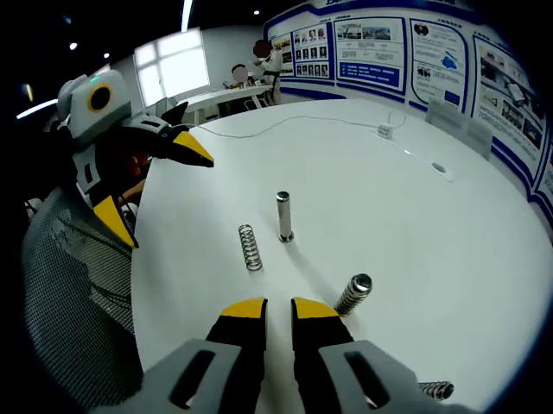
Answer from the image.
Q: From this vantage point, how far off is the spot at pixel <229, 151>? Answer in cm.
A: 37.5
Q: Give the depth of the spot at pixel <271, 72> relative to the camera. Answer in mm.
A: 1907
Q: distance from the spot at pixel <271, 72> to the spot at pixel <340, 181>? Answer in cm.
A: 246.6
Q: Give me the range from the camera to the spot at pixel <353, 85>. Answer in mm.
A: 2003
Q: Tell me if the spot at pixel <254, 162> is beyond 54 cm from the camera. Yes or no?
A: No.
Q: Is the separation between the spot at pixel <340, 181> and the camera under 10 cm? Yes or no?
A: No.
